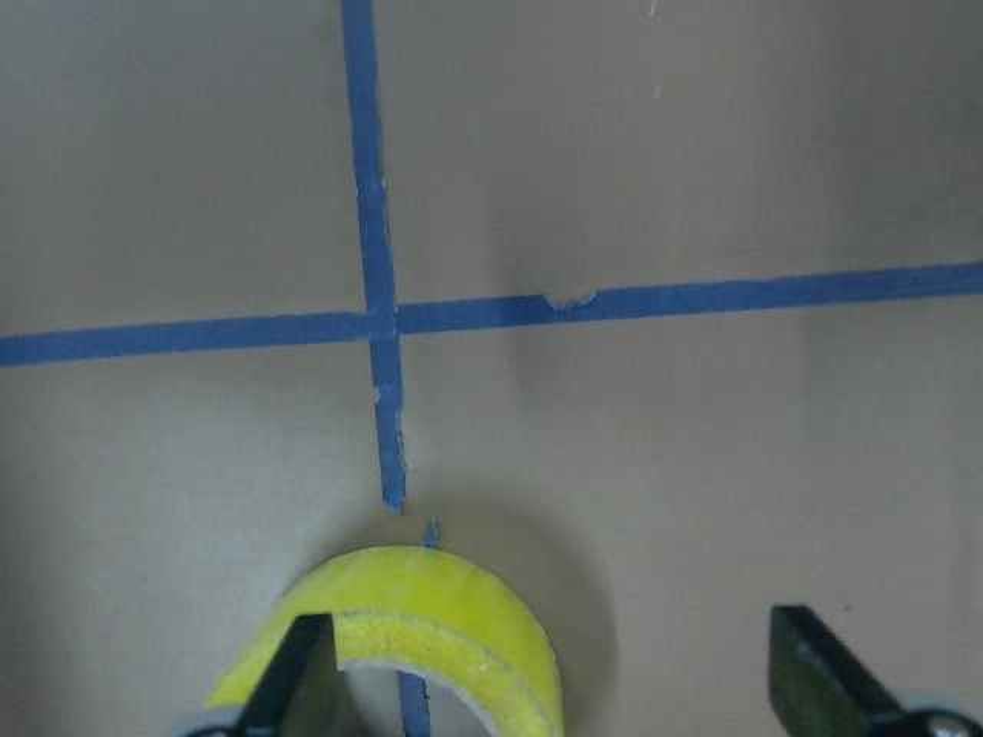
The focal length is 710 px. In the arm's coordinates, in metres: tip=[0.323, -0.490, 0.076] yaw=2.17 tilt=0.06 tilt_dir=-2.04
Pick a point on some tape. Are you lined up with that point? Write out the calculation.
Tape: pixel (418, 610)
Where the gripper would land: (538, 527)
Gap right in the image: about -0.035 m
Gap up in the image: about -0.010 m
Image right, in the arm's axes = (cos(yaw), sin(yaw)) = (cos(2.17), sin(2.17)) = (-0.564, 0.826)
Image up, in the arm's axes = (-sin(yaw), cos(yaw)) = (-0.826, -0.564)
Move = gap right * image right + gap up * image up = -0.035 * (-0.564, 0.826) + (-0.010) * (-0.826, -0.564) = (0.028, -0.023) m
Target = tip + move = (0.323, -0.490) + (0.028, -0.023) = (0.351, -0.513) m
Length of the move = sqrt(0.028^2 + (-0.023)^2) = 0.036 m
Lined up (within 0.02 m)? 0.036 >= 0.02, so no
